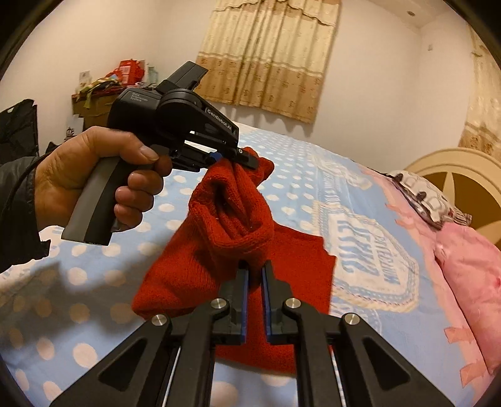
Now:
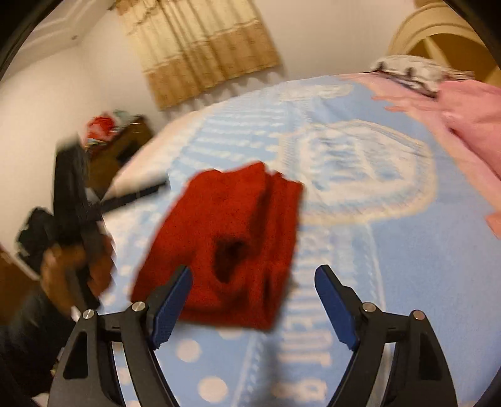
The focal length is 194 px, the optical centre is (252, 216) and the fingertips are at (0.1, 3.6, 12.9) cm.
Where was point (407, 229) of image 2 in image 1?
[398, 323]
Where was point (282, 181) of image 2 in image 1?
[323, 249]
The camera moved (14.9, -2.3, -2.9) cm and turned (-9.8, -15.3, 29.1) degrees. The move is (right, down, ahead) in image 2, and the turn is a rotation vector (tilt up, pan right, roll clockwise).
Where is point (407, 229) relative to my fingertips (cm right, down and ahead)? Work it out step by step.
Same point in image 1: (398, 323)
Lens distortion: too large to triangulate
Estimated depth ≈ 17.8 cm
Right of the camera ≈ 18.6 cm
Down from the camera ≈ 1.6 cm
From the fingertips = (right, down, depth) − fingertips = (18.6, 1.6, 17.8) − (0.1, 3.6, 12.9) = (18.5, -2.0, 4.9) cm
Would closing now pinch that exact spot? no
